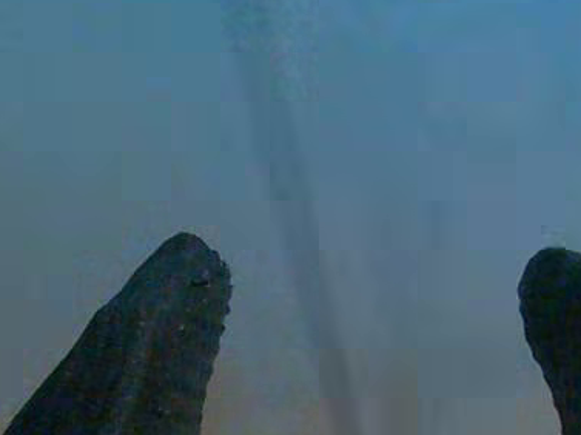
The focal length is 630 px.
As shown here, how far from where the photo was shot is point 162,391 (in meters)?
0.07

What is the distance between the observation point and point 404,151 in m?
0.22

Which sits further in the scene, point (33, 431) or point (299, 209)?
point (299, 209)

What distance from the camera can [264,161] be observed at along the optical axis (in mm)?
225

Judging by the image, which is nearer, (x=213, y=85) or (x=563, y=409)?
(x=563, y=409)

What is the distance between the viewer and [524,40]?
192mm

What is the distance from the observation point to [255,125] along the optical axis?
0.22 meters

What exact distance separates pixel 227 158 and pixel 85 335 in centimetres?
15.2

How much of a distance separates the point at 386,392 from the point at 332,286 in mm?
72

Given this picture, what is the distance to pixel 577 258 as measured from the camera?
91 millimetres

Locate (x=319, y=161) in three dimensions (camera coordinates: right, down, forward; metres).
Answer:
(0.011, -0.020, 0.223)

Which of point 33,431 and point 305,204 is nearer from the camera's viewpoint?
point 33,431

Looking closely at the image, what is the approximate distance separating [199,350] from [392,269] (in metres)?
0.17

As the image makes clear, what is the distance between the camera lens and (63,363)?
0.07 metres

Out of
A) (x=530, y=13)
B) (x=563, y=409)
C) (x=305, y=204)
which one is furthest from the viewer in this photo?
(x=305, y=204)

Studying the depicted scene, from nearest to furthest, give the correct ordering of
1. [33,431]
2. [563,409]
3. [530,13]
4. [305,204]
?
1. [33,431]
2. [563,409]
3. [530,13]
4. [305,204]

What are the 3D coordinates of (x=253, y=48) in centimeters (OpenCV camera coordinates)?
(-1.2, -5.4, 20.1)

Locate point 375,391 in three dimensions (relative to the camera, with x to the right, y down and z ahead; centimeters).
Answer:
(4.0, 8.2, 29.2)

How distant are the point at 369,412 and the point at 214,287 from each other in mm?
224

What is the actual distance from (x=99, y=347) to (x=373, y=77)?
15.3 centimetres

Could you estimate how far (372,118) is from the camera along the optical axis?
21.2cm

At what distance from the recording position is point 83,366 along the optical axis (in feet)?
0.23

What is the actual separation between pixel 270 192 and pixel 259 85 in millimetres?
42
